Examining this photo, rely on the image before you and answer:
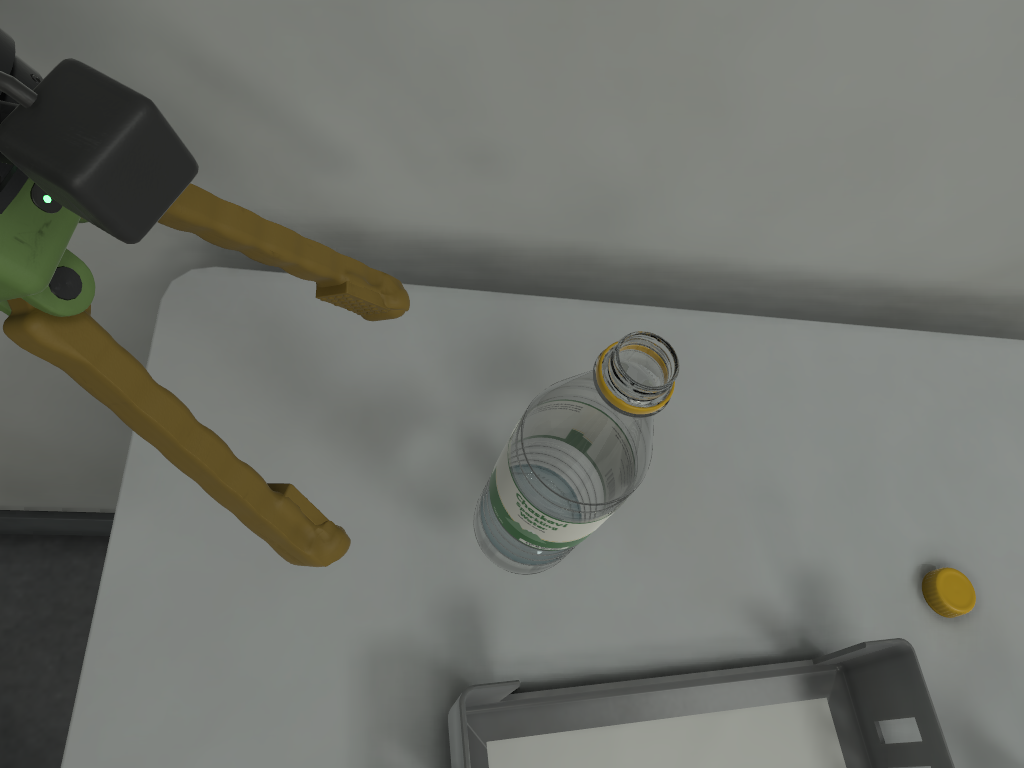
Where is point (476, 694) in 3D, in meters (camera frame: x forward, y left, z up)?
(0.364, 0.017, -0.152)

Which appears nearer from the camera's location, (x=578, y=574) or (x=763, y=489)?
(x=578, y=574)

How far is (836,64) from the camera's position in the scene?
0.42m

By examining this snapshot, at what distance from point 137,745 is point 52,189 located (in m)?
0.33

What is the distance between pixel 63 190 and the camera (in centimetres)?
14.1

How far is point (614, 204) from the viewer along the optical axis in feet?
1.70

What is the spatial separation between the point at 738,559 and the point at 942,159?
0.966 ft

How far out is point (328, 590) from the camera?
42.2 centimetres

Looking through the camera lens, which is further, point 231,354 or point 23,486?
point 23,486

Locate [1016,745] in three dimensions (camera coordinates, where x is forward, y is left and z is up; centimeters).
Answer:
(46.7, -31.6, -22.6)

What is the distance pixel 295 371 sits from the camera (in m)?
0.48

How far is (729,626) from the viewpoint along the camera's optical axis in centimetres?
46.3

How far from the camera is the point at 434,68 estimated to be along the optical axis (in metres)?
0.41

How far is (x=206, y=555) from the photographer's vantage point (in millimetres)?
417

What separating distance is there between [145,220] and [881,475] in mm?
525

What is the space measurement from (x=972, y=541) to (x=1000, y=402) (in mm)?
134

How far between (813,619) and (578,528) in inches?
8.42

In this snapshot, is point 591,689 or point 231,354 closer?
point 591,689

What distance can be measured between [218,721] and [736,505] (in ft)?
1.11

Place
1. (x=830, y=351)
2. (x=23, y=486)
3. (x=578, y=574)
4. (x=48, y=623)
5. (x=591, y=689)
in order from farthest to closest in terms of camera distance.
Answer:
1. (x=48, y=623)
2. (x=23, y=486)
3. (x=830, y=351)
4. (x=578, y=574)
5. (x=591, y=689)

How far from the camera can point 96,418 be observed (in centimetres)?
78.3

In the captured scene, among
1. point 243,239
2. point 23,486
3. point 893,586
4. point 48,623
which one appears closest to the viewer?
point 243,239

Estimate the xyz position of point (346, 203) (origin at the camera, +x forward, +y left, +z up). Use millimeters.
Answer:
(505, 112, 122)
